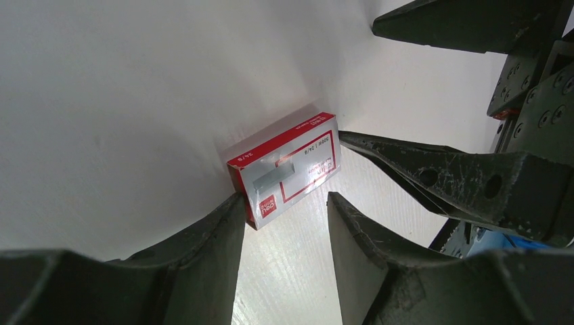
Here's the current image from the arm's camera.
Does the small box seen at (283,168) fit in 50 millimetres of space side to side?
Options: Yes | No
Yes

What's the z-distance of the small box seen at (283,168) from the camera?
Options: 259 millimetres | 90 millimetres | 153 millimetres | 438 millimetres
153 millimetres

